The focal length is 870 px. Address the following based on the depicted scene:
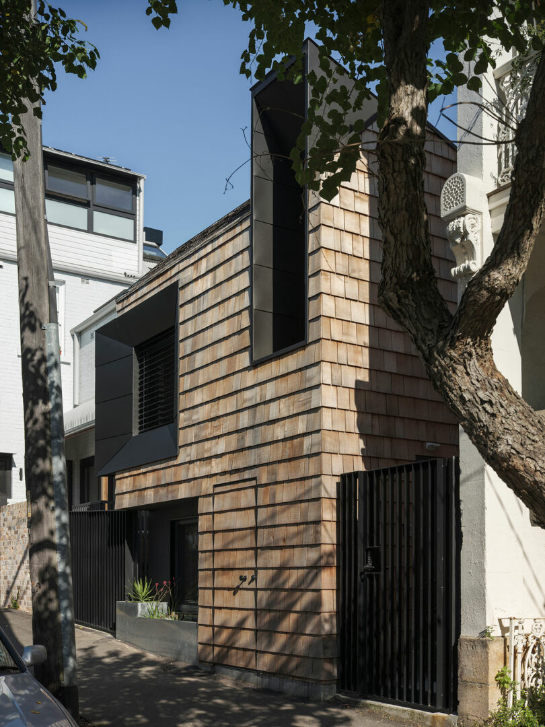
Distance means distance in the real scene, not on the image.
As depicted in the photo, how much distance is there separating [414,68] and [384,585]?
19.9ft

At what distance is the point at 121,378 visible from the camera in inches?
625

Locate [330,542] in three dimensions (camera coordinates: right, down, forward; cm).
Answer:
(66, 206, 999)

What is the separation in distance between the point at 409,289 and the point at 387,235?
1.13 ft

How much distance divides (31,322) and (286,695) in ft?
17.1

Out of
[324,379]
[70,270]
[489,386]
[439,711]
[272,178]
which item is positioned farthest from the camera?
[70,270]

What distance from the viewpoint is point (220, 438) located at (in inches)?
484

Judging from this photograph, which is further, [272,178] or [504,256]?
[272,178]

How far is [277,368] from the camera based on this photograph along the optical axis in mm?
11125

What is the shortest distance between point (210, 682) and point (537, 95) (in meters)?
9.01

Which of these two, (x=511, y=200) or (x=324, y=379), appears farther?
(x=324, y=379)

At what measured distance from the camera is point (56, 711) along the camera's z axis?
512 cm

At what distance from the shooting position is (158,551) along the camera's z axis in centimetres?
1505

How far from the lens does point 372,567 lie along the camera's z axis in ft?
30.9

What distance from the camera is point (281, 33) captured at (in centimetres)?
661

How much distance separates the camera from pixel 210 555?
1223 centimetres

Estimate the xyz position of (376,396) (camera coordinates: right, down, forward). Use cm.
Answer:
(129, 41, 1077)

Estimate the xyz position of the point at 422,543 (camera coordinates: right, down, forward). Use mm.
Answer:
(1520, 1819, 8773)

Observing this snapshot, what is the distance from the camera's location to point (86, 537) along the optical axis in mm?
16750

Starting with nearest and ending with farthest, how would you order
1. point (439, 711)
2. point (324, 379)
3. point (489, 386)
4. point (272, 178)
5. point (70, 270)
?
1. point (489, 386)
2. point (439, 711)
3. point (324, 379)
4. point (272, 178)
5. point (70, 270)

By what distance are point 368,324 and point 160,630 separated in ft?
19.6

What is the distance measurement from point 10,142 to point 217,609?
6738mm

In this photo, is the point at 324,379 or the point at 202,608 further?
the point at 202,608
